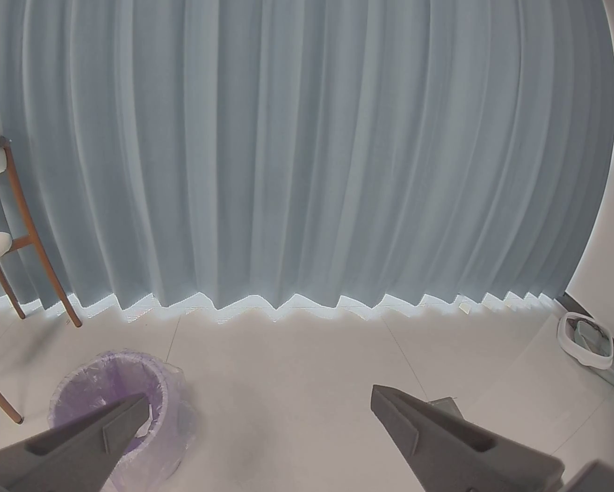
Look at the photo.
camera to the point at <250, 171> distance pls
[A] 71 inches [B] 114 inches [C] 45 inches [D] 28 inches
[D] 28 inches
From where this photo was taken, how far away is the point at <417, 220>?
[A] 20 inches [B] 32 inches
[B] 32 inches
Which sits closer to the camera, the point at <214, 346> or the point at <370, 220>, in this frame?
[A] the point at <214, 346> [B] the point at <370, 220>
[A] the point at <214, 346>
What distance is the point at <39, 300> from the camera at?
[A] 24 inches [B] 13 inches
[A] 24 inches
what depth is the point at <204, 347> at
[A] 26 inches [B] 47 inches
[A] 26 inches
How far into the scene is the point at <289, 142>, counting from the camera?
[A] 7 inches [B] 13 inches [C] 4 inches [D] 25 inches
[D] 25 inches
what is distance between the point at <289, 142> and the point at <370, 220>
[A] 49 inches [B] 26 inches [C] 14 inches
[C] 14 inches
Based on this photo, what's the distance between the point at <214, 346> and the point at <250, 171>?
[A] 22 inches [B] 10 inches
[A] 22 inches
